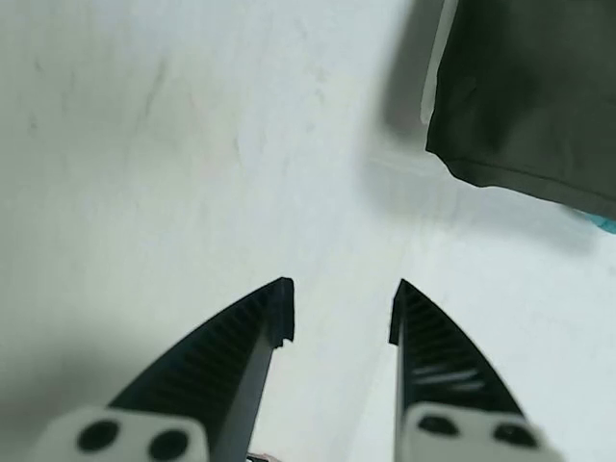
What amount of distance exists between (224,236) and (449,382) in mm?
193

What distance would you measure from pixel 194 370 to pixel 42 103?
0.226 metres

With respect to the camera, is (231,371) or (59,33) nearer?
(231,371)

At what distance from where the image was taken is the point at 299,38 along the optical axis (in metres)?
0.263

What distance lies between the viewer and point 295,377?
0.268 meters

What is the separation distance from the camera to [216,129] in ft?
0.849

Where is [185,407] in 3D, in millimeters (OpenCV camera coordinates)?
(-25, 34, 83)

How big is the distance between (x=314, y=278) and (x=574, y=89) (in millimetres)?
171

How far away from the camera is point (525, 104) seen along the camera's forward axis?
8.39 inches

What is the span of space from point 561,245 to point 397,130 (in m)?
0.132

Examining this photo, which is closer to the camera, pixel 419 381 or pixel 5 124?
pixel 419 381

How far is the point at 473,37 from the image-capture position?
0.223 meters

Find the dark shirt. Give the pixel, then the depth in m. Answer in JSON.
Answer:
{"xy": [528, 96], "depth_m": 0.213}

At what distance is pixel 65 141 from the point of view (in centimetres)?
25.0

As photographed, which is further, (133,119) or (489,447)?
(133,119)

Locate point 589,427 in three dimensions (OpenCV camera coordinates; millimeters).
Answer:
(180, 131, 288)

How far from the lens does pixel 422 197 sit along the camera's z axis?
0.898ft

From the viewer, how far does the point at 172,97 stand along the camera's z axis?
0.839 feet
